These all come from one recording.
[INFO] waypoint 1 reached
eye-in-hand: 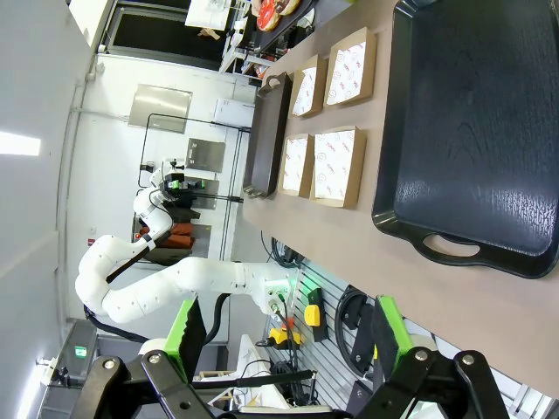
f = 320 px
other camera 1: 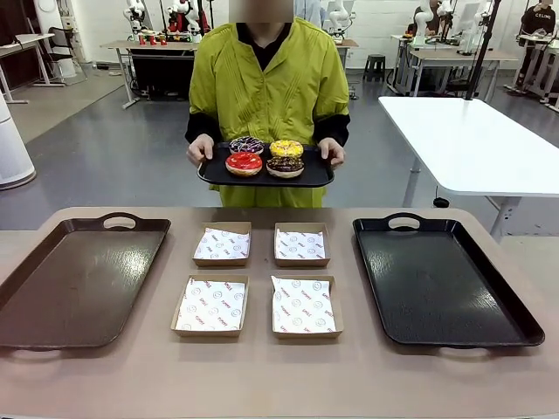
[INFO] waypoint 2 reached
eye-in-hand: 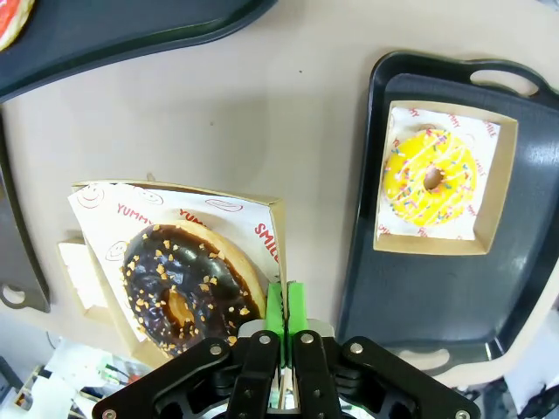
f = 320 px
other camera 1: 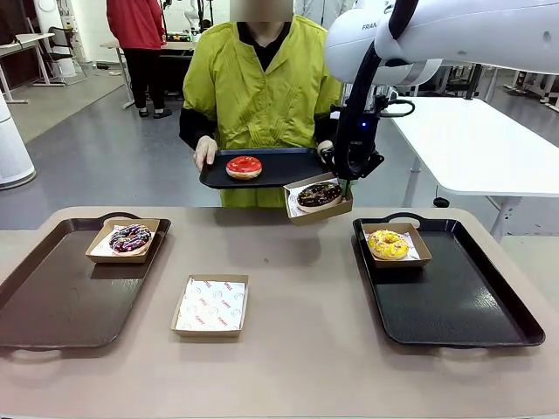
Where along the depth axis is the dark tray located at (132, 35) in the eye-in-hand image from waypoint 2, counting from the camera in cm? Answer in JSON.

{"value_cm": 26}

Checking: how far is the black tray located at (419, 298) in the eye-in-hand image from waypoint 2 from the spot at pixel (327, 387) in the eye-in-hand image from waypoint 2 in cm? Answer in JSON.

{"value_cm": 33}

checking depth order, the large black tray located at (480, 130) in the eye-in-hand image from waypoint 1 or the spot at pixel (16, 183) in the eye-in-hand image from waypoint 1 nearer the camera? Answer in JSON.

{"value": "large black tray located at (480, 130) in the eye-in-hand image from waypoint 1"}

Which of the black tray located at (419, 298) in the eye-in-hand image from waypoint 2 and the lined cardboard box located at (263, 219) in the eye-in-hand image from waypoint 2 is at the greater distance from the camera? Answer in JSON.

{"value": "black tray"}

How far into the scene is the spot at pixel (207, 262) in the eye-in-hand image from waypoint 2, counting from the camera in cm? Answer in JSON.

{"value_cm": 14}

